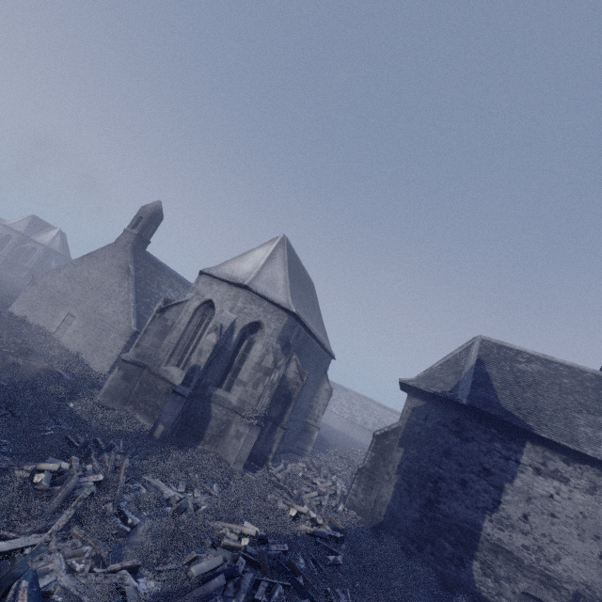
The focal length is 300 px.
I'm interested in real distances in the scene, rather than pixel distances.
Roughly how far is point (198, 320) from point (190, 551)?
962 centimetres

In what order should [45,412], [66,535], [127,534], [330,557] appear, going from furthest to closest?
[45,412] > [330,557] > [127,534] > [66,535]

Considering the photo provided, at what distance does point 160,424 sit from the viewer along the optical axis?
11.6 metres

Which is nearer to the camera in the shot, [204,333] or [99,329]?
[204,333]

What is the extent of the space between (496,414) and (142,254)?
2592 cm

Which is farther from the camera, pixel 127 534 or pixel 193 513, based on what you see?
pixel 193 513

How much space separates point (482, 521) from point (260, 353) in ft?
38.1

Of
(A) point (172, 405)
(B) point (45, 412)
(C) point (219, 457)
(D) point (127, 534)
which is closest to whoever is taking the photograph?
(D) point (127, 534)

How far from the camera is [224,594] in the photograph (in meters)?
6.00

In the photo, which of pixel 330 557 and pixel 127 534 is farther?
pixel 330 557

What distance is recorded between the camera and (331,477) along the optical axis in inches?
782

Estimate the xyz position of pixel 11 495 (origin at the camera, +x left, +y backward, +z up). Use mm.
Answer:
(5623, -5852, -3776)

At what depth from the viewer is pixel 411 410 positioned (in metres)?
16.2

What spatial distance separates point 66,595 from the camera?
468 centimetres

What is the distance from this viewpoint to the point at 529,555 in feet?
37.9

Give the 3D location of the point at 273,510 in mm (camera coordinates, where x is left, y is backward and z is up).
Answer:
(977, -10602, -7371)

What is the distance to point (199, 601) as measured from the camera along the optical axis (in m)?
5.64

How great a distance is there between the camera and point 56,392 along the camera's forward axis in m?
12.1

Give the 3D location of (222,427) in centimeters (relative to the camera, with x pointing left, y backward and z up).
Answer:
(355, -1359, -571)

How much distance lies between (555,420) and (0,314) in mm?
32790

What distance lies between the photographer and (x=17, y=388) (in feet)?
32.6

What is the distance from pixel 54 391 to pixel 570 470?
825 inches

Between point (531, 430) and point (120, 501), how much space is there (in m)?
15.0
